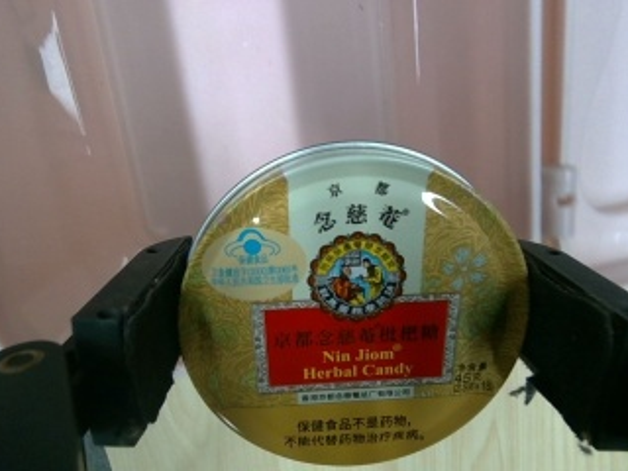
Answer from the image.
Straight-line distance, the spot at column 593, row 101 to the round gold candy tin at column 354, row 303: 119 mm.
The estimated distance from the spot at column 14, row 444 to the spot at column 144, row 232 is 193 mm.
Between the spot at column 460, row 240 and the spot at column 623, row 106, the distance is 119 mm.
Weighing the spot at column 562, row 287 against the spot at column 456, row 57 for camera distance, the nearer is the spot at column 562, row 287.
